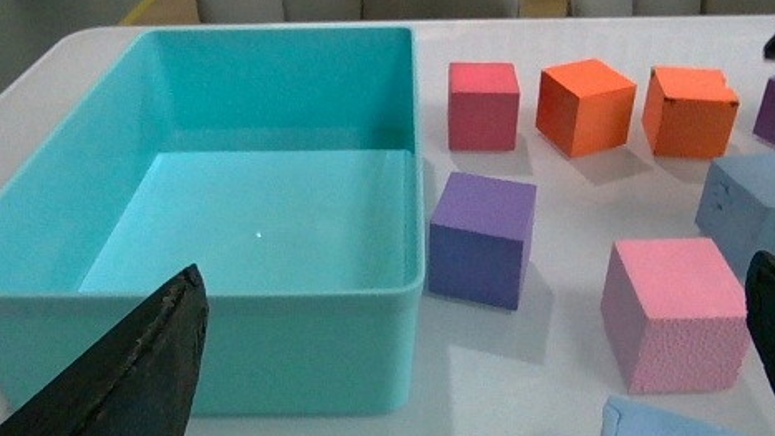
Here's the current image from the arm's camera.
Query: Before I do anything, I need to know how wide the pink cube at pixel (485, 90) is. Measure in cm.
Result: 5.9
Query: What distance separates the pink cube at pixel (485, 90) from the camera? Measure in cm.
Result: 56.1
